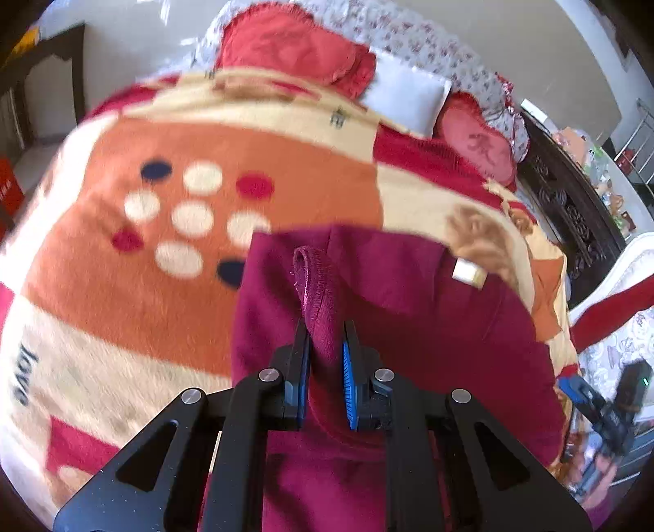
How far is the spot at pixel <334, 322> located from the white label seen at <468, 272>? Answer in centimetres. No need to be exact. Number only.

20

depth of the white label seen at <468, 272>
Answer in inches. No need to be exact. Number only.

9

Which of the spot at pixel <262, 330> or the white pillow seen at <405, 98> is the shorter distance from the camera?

spot at pixel <262, 330>

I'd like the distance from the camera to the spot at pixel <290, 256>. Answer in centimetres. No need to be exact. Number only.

18

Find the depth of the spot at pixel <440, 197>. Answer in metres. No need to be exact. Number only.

0.29

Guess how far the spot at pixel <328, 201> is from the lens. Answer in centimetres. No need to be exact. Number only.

23

